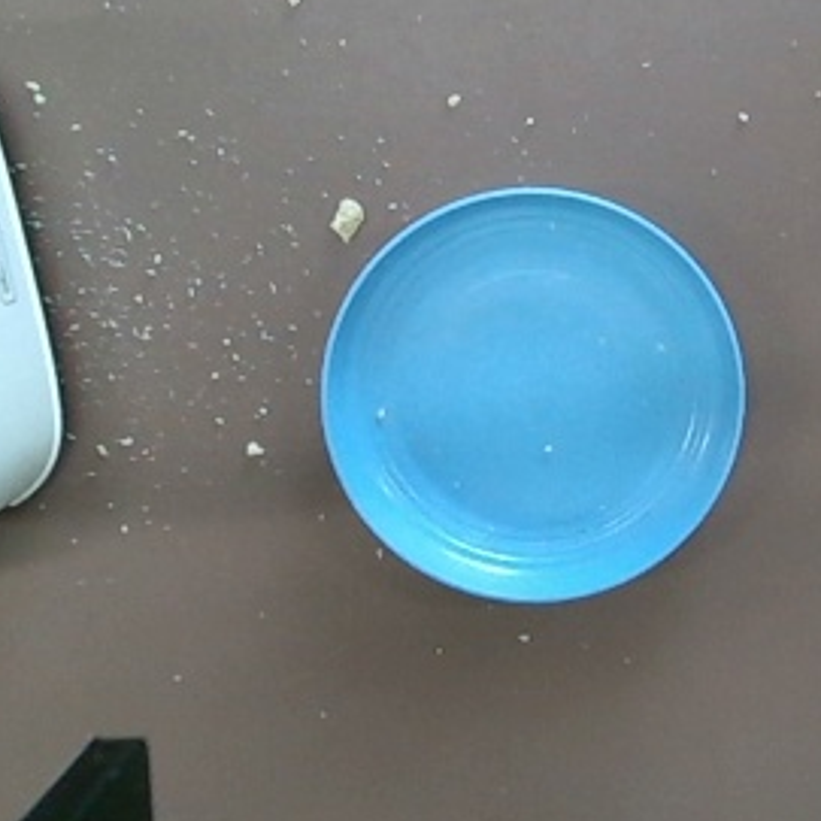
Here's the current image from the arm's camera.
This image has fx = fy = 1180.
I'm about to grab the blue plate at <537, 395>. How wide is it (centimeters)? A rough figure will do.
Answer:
20
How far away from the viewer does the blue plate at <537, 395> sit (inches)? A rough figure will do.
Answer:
22
